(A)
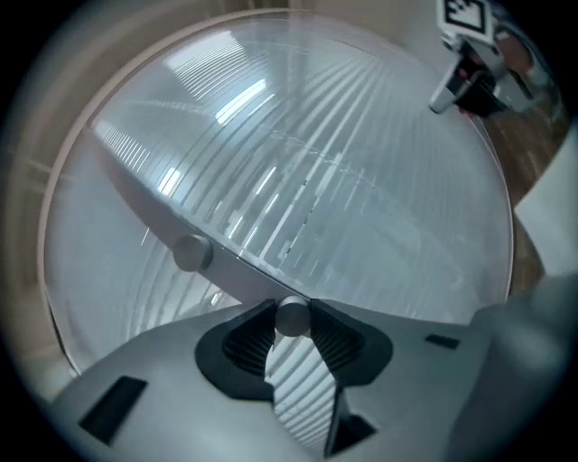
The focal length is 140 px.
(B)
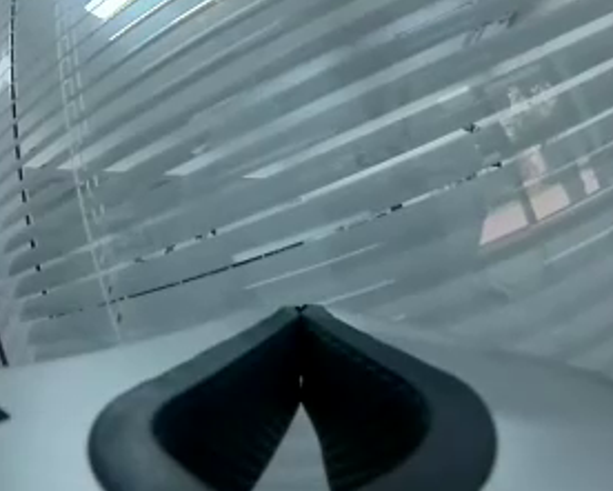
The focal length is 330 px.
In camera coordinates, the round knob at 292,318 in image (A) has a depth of 0.102 metres.
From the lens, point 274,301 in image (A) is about 0.104 metres away.
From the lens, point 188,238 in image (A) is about 0.091 metres away.
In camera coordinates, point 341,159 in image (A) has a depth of 0.160 metres.
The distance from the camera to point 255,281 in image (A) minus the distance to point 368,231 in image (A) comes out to -0.045 metres.
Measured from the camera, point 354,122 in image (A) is 0.170 metres away.
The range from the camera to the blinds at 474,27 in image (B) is 0.141 metres.
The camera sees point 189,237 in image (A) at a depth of 0.092 metres.
